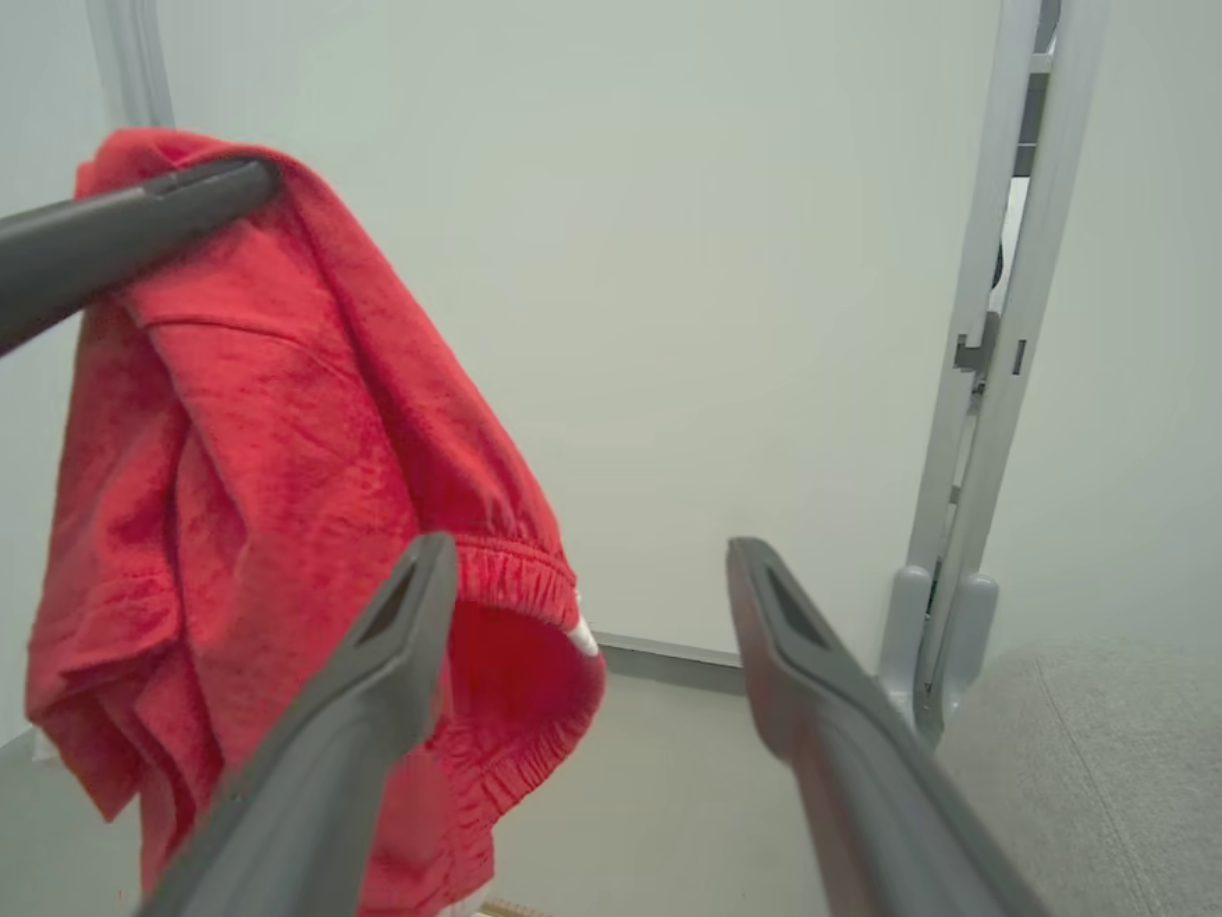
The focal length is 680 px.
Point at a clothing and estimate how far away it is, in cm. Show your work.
Pixel: (284, 436)
Edges: (28, 711), (482, 400)
Apparent size = sqrt((482 - 28)^2 + (711 - 400)^2) = 550 px
True size: about 12.2 cm
Distance = focal length * true size / apparent size = 680 * 12.2 / 550 = 15.1 cm
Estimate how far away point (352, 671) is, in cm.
8.4
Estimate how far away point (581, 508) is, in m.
0.940
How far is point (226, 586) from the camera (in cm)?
14.9
